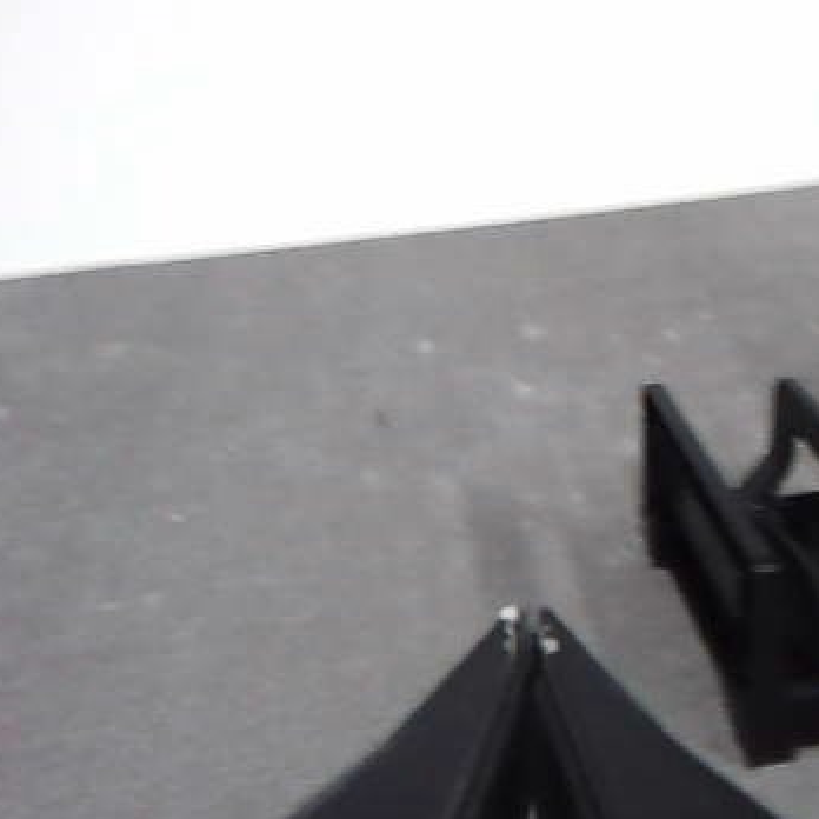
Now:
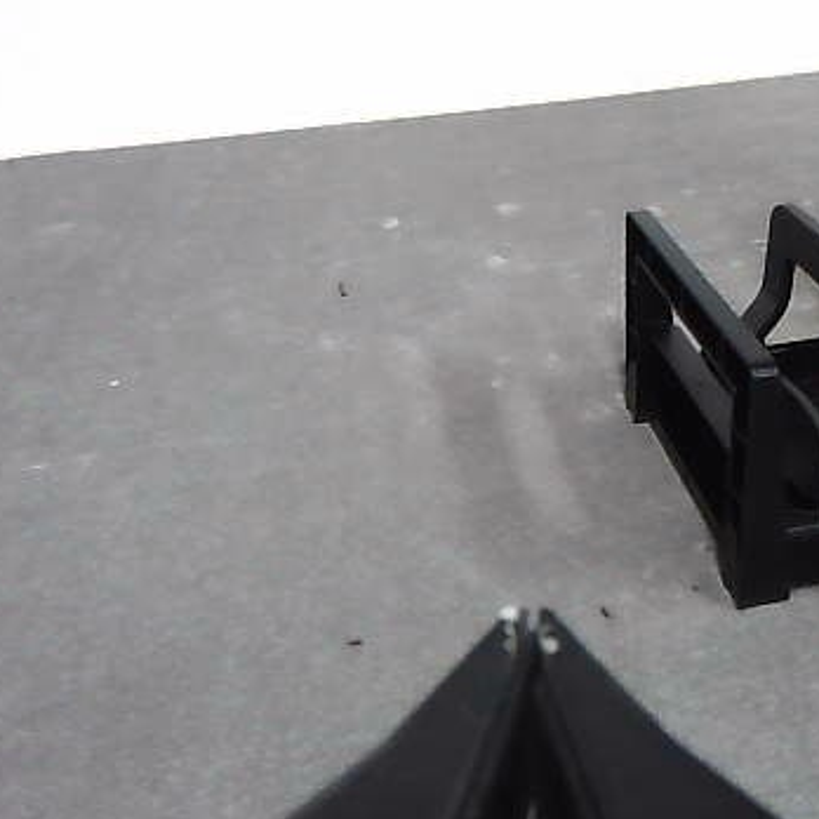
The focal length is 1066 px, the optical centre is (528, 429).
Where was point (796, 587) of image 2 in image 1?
[802, 747]
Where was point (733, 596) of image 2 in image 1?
[745, 754]
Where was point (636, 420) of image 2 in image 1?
[655, 565]
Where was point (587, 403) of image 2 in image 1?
[609, 547]
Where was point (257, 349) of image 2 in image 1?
[305, 483]
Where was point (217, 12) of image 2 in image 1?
[263, 137]
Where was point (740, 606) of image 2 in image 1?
[751, 764]
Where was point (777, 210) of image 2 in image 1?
[783, 383]
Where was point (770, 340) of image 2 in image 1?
[778, 493]
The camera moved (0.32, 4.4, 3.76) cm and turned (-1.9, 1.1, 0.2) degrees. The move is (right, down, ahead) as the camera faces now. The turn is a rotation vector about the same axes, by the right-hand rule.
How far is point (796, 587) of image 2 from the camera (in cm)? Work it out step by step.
Same point in image 1: (802, 747)
Lens distortion: small
Without the rotation = (802, 747) rotated by (1.9, -1.1, -0.2) degrees = (779, 707)
Disparity in y = 707 - 587 = 120 px
Pixels from centre = 707 - 429 = 278 px
Depth = (focal length × move down - pixels from centre × move ahead) / disparity = (1066 × 4.4 - 278 × 3.76) / 120 = (4690.4 - 1045.28) / 120 = 3645.12 / 120 = 30.4 cm
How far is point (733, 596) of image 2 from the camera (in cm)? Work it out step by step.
Same point in image 1: (745, 754)
Lens distortion: small
Without the rotation = (745, 754) rotated by (1.9, -1.1, -0.2) degrees = (723, 714)
Disparity in y = 714 - 596 = 118 px
Pixels from centre = 714 - 429 = 285 px
Depth = (focal length × move down - pixels from centre × move ahead) / disparity = (1066 × 4.4 - 285 × 3.76) / 118 = (4690.4 - 1071.6) / 118 = 3618.8 / 118 = 30.7 cm
